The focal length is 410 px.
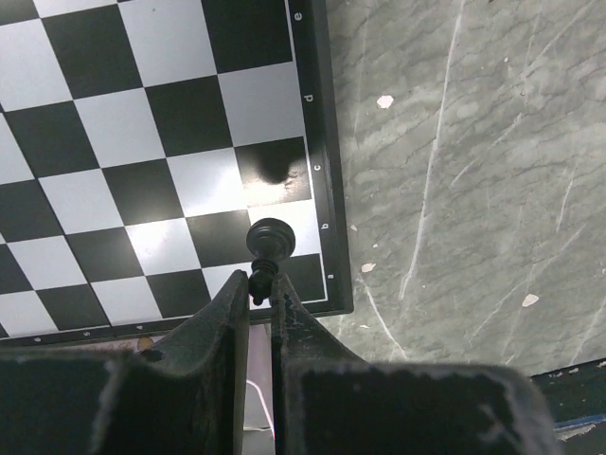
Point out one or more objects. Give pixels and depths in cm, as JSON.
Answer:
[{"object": "board", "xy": [49, 161], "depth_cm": 18.1}]

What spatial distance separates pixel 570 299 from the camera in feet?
0.852

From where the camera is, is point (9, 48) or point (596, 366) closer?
point (9, 48)

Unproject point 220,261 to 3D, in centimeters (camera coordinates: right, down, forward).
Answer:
(-4.4, 1.8, 21.4)

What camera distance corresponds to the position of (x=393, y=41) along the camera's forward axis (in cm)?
18.0

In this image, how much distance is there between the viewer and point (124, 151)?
0.181 meters

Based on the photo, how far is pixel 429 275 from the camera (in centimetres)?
24.6

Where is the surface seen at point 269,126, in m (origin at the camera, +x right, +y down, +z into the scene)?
(-0.015, -0.044, 0.179)

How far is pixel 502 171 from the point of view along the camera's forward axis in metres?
0.214

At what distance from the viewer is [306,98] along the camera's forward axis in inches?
6.86

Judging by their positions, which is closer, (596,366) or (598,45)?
(598,45)

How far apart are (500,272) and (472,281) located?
17 millimetres

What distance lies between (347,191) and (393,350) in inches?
4.86

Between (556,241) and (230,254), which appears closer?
(230,254)

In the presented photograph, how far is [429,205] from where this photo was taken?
22.2 centimetres

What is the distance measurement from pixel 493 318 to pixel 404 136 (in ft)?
0.459

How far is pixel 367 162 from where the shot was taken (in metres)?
0.208

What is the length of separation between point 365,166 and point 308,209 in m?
0.037
